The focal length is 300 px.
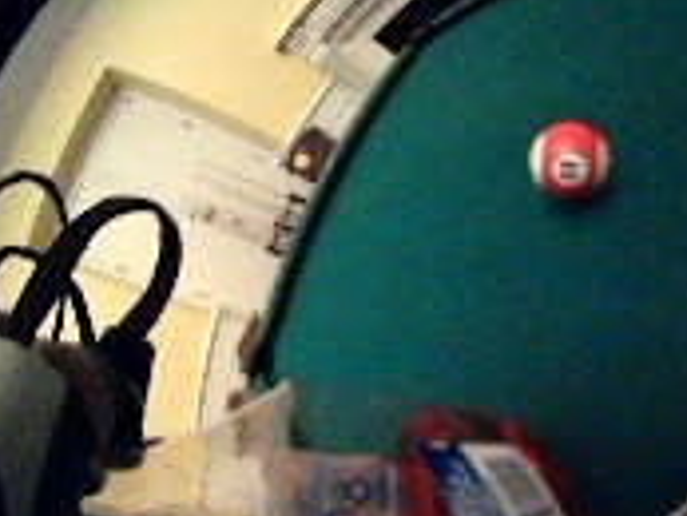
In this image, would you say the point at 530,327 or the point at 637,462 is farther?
the point at 530,327

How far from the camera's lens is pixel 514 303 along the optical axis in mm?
204

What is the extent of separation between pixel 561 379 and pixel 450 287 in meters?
0.14

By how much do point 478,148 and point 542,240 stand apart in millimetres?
167

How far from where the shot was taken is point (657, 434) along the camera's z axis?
0.08 metres

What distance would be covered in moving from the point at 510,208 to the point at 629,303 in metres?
0.14

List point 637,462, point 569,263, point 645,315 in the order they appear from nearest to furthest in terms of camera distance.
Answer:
point 637,462, point 645,315, point 569,263

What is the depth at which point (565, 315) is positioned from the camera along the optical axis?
0.16 meters

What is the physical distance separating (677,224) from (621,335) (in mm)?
82

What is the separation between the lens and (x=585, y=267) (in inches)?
6.31

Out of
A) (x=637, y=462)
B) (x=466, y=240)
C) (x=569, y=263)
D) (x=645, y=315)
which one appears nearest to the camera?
(x=637, y=462)

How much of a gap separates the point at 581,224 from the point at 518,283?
0.221 feet

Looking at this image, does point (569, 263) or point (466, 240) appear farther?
point (466, 240)

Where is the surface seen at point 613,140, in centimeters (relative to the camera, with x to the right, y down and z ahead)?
(20.1, -10.7, 17.1)

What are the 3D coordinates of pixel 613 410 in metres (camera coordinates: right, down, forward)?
(0.147, 0.080, 0.107)

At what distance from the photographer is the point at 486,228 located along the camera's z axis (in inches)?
10.36

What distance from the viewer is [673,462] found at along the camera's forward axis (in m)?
0.06

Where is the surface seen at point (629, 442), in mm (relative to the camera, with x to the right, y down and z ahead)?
(148, 93, 90)

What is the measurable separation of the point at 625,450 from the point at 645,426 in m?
0.02

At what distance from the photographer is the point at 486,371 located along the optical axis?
200 millimetres

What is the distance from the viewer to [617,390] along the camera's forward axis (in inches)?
4.34

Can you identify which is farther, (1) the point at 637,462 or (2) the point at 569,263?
(2) the point at 569,263

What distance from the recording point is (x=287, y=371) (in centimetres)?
60.6
